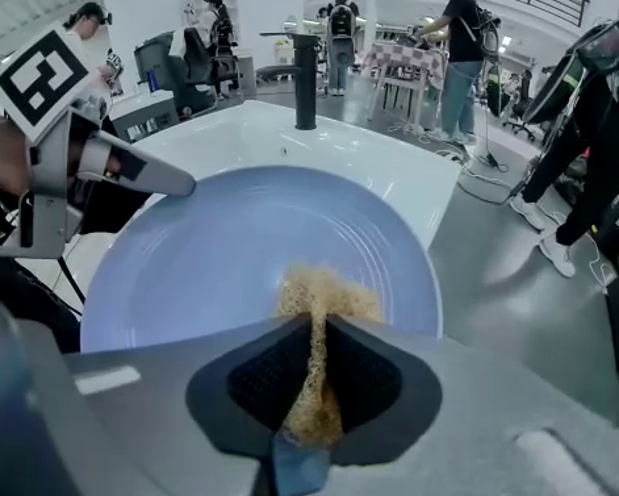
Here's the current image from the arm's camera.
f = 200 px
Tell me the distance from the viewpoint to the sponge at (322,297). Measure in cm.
Somewhere near 12.3 cm.
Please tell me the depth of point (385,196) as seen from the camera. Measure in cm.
That's 23.5 cm.
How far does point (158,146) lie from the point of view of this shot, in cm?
34.9 cm, roughly.
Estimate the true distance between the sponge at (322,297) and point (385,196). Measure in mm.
My estimate is 171 mm.
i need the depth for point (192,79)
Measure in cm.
That's 149.3 cm.
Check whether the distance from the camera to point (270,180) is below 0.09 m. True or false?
False
